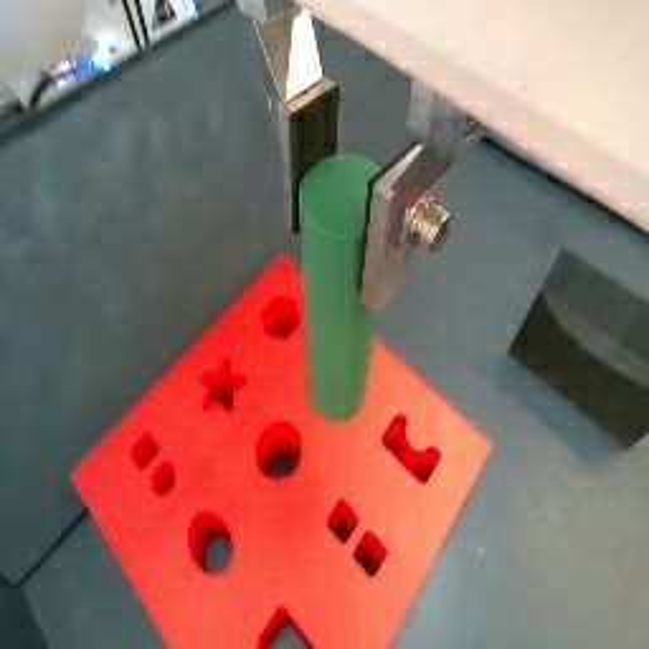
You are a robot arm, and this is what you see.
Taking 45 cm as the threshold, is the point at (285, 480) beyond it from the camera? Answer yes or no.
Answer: no
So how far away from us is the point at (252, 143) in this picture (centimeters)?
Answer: 40.4 cm
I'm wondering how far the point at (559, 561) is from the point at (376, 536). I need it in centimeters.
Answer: 16.1 cm
